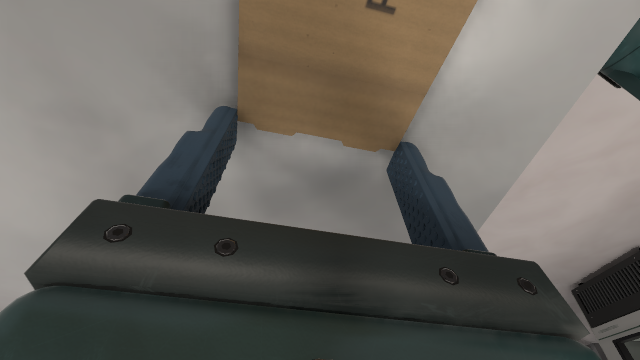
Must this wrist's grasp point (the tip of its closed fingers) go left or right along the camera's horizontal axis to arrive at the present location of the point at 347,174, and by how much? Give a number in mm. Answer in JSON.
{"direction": "right", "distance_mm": 19}

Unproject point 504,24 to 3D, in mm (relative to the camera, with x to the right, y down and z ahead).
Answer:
(74, -63, 114)

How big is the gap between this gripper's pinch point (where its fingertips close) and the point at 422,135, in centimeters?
5.9

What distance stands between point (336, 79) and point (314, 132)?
0.100 ft

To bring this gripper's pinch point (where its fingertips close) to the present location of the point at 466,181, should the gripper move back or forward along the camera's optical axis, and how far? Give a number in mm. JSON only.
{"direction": "forward", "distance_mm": 34}

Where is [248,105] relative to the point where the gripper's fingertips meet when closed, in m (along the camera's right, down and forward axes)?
(-0.033, -0.015, -0.016)

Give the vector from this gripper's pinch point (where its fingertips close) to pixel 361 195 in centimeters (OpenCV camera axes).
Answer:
(3.0, 3.1, 4.8)

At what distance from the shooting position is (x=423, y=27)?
10.9 centimetres

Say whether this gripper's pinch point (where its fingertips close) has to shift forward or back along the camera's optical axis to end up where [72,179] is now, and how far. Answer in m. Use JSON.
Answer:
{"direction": "forward", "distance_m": 0.044}

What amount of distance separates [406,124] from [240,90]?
0.266ft

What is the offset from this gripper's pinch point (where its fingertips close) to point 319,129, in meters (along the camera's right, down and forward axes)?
(0.001, -0.005, -0.007)

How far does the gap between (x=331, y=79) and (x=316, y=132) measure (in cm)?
3.0

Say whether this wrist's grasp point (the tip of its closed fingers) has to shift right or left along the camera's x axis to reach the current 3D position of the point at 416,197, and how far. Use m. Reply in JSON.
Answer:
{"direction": "right", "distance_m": 0.043}

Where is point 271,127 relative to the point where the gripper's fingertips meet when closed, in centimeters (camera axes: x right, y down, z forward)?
(-2.3, -0.6, -0.7)

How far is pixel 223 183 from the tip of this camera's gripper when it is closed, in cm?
8.1

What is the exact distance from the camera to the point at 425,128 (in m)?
0.15

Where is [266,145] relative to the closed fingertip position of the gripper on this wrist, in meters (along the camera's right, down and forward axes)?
(-0.030, 0.000, 0.015)

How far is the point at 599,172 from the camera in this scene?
1.44 meters

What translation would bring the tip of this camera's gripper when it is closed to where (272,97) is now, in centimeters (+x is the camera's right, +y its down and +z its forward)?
(-2.1, -1.8, -2.0)

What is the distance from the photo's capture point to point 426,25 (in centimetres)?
10.8
